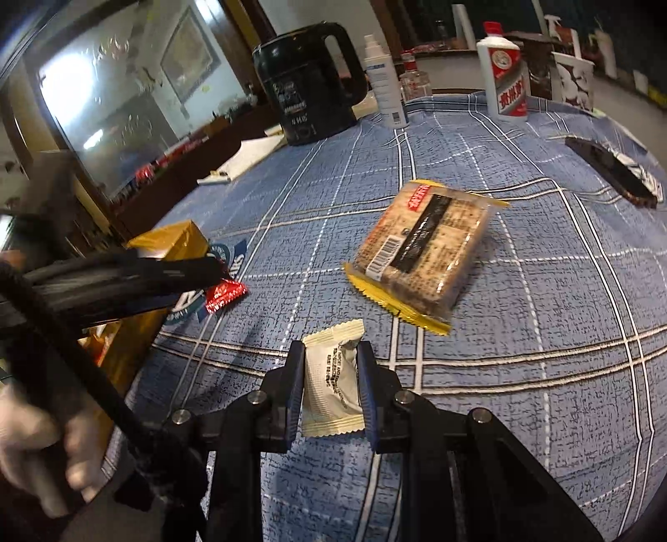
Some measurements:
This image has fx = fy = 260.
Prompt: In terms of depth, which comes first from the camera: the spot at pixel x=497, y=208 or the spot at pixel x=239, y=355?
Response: spot at pixel x=497, y=208

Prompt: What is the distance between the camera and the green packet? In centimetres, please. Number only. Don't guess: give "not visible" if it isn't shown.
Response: not visible

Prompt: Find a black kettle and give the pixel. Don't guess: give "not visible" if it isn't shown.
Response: x=311, y=81

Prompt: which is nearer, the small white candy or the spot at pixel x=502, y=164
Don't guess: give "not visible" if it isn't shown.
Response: small white candy

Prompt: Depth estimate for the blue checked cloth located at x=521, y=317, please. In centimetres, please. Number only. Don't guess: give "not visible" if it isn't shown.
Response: 11.4

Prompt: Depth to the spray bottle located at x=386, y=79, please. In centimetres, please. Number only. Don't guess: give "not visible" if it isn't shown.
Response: 29.8

